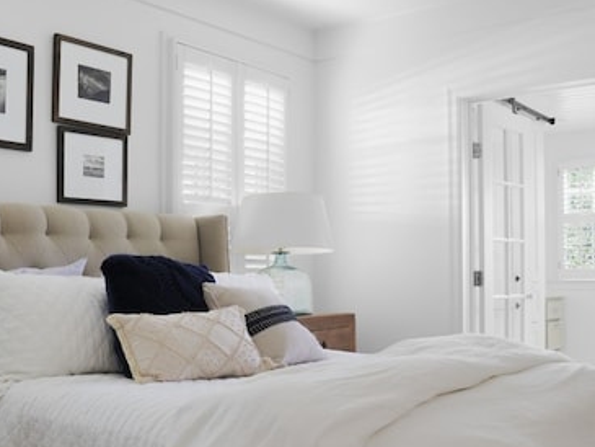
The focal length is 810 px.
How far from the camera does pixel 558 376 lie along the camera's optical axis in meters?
2.18

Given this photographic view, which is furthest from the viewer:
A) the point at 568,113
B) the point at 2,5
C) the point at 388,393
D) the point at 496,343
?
the point at 568,113

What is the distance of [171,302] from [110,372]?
0.32 metres

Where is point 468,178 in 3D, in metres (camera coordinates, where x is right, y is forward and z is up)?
(0.95, 4.53, 0.24)

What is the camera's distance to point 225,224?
154 inches

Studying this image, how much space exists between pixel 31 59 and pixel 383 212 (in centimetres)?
217

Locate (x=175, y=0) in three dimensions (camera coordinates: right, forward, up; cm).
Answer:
(-61, 407, 110)

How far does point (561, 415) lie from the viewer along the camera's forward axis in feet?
6.32

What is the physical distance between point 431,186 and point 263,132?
98 centimetres

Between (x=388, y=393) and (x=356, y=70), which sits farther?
(x=356, y=70)

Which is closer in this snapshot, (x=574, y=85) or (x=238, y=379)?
(x=238, y=379)

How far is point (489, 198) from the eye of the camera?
467cm

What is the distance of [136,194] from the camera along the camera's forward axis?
3825mm

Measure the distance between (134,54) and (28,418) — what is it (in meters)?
2.21

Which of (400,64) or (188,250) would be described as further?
(400,64)

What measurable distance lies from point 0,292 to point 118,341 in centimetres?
39

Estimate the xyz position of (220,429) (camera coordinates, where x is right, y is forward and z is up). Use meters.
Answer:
(-0.15, 1.59, -0.41)

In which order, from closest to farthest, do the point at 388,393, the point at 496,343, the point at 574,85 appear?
1. the point at 388,393
2. the point at 496,343
3. the point at 574,85

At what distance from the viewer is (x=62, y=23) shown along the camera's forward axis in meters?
3.53

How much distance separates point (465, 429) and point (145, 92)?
2711 millimetres

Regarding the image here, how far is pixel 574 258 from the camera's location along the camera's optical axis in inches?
298

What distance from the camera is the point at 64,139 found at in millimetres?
3482

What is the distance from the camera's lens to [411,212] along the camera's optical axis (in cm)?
460
